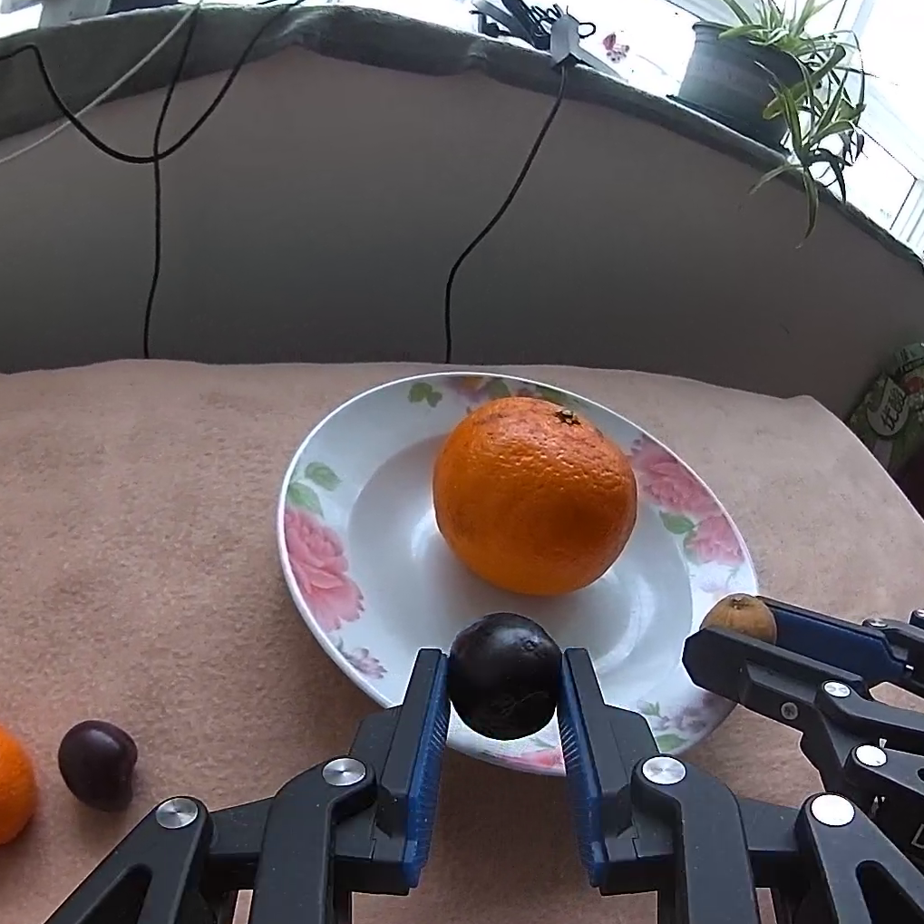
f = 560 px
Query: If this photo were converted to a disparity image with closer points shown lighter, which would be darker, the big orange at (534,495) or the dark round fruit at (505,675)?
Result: The big orange.
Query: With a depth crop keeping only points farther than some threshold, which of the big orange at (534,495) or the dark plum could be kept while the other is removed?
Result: The big orange.
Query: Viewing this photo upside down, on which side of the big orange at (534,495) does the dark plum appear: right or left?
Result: Right.
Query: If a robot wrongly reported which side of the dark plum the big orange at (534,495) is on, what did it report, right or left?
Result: Left.
